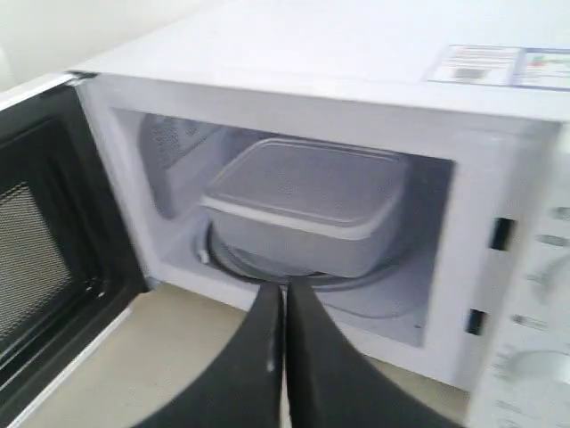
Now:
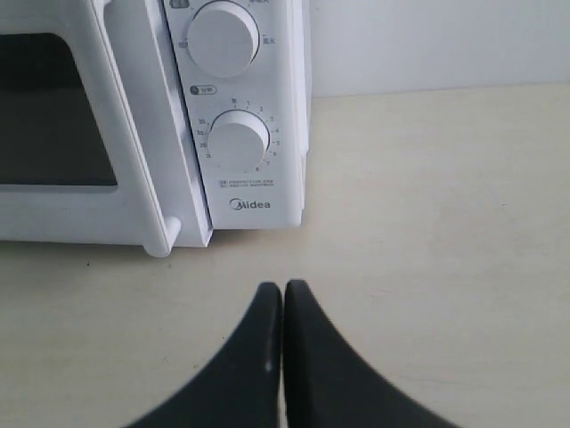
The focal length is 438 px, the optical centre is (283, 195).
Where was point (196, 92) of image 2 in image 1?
[519, 321]
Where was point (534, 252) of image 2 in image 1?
out of view
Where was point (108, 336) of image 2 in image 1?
out of view
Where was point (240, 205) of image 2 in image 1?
out of view
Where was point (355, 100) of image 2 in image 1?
out of view
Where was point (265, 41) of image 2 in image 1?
out of view
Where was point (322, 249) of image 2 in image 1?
out of view
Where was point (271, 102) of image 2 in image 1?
out of view
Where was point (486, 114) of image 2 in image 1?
out of view
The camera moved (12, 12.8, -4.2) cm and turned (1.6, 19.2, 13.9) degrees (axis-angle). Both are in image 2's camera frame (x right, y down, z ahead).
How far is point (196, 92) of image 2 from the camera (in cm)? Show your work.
Same point in image 1: (519, 321)
Lens distortion: small
Corrected for the turn = (519, 321) rotated by (-1.6, -19.2, -13.9) degrees = (377, 281)
Disparity in y = 281 − 92 = 189 px
Pixels from centre = 281 − 195 = 86 px
Depth = (focal length × move down − pixels from centre × move ahead) / disparity = (438 × 12.8 − 86 × (-4.2)) / 189 = (5606.4 − (-361.2)) / 189 = 5967.6 / 189 = 31.6 cm
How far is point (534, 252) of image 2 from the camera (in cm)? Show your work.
Same point in image 1: out of view, so can't triangulate
Estimated depth ≈ 35.8 cm
